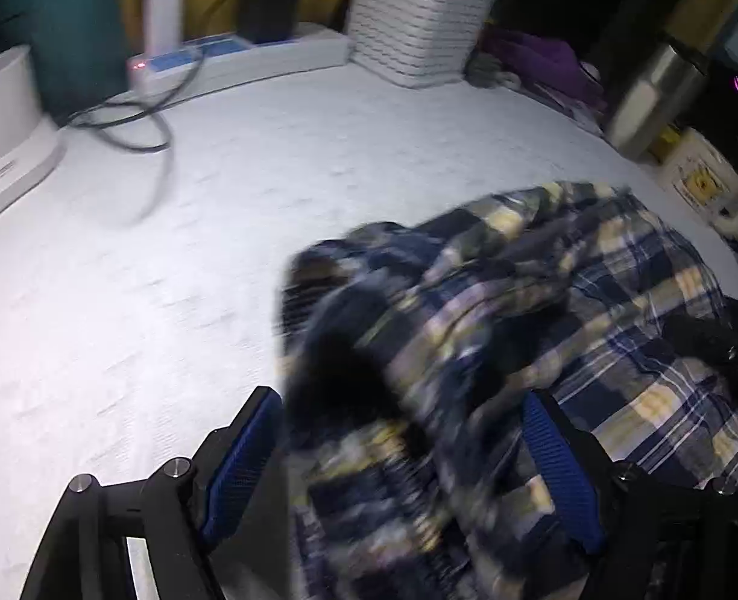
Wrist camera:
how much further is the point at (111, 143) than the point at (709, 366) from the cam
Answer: The point at (111, 143) sits deeper in the scene than the point at (709, 366), by 7.7cm.
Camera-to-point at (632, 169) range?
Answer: The point at (632, 169) is at a depth of 31.1cm.
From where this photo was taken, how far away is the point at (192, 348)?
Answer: The distance from the camera to the point at (192, 348) is 13.4cm.
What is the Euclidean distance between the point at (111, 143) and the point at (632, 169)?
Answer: In the real scene, the point at (111, 143) and the point at (632, 169) are separated by 48.0cm, point to point.
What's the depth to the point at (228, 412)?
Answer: The z-distance from the camera to the point at (228, 412) is 12.5cm.
